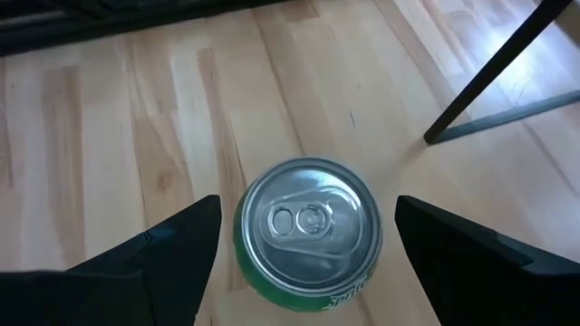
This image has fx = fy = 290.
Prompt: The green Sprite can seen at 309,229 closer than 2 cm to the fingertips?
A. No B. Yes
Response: B

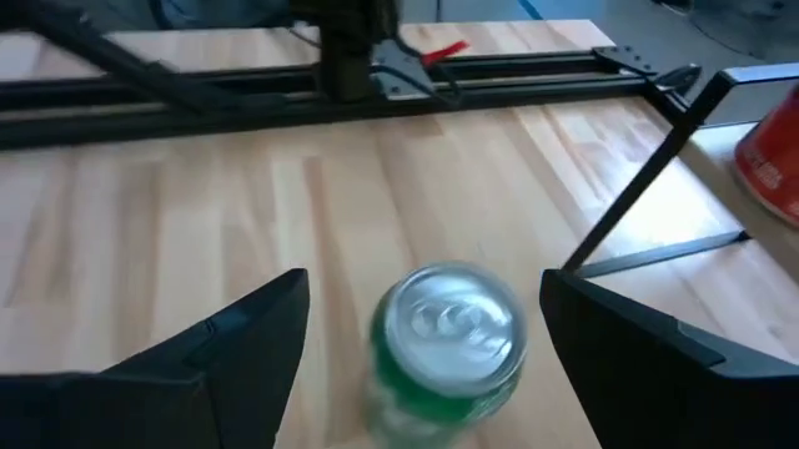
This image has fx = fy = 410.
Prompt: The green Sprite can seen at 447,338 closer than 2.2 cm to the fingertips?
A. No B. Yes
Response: A

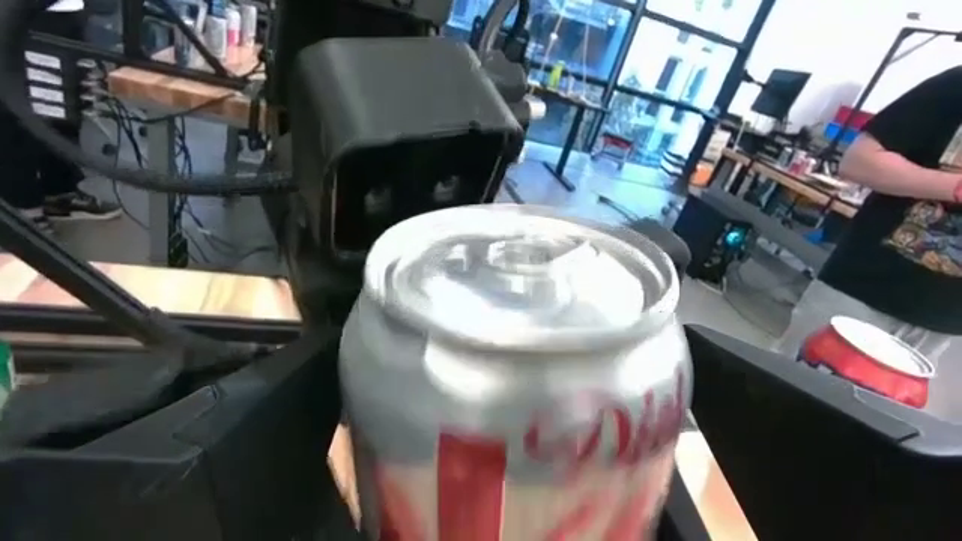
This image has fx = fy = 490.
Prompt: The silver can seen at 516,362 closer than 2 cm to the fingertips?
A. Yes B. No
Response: B

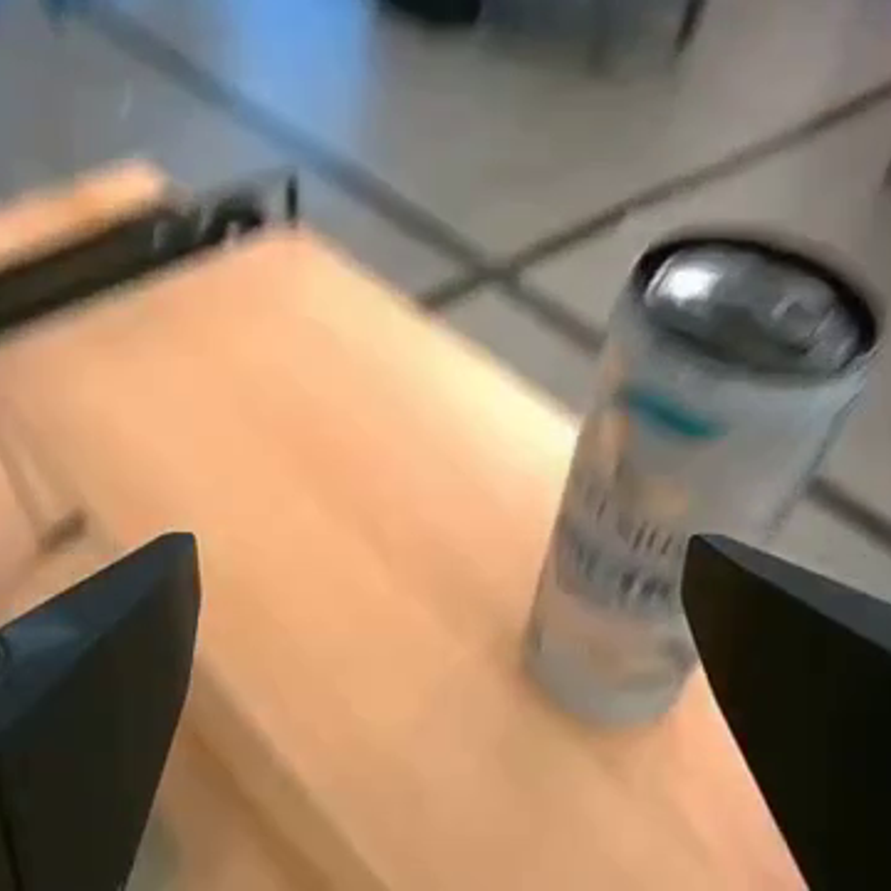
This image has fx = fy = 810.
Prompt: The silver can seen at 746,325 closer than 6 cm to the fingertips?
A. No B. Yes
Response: A

